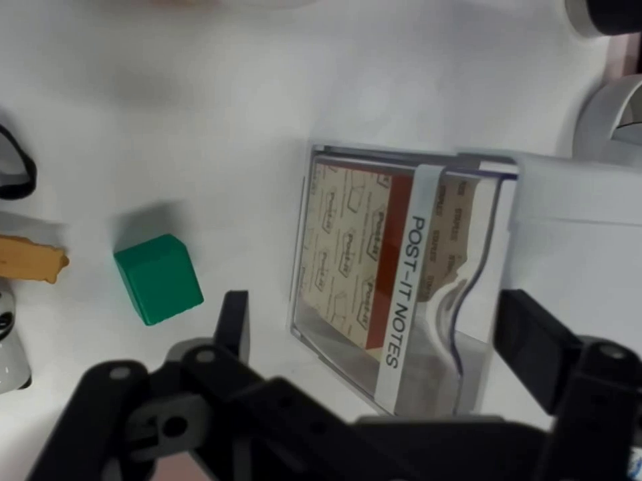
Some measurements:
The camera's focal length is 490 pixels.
(1) distance from the spot at pixel 437,125 to the green block at 160,280?
Options: 46 millimeters | 22 millimeters | 96 millimeters | 202 millimeters
Solution: 202 millimeters
(2) Distance from camera: which is greater, the spot at pixel 15,34 or the spot at pixel 562,73?
Options: the spot at pixel 562,73 | the spot at pixel 15,34
Solution: the spot at pixel 562,73
(3) Give an estimate of the distance between the spot at pixel 261,302 and the spot at pixel 0,453.
Options: 317 millimeters | 149 millimeters
Solution: 149 millimeters
(4) Which has the larger depth value, the spot at pixel 437,125 or the spot at pixel 416,307?
Options: the spot at pixel 437,125 | the spot at pixel 416,307
Solution: the spot at pixel 437,125
(5) Need to know the nearer one: the spot at pixel 51,202 or the spot at pixel 261,302.
Options: the spot at pixel 261,302 | the spot at pixel 51,202
Solution: the spot at pixel 51,202
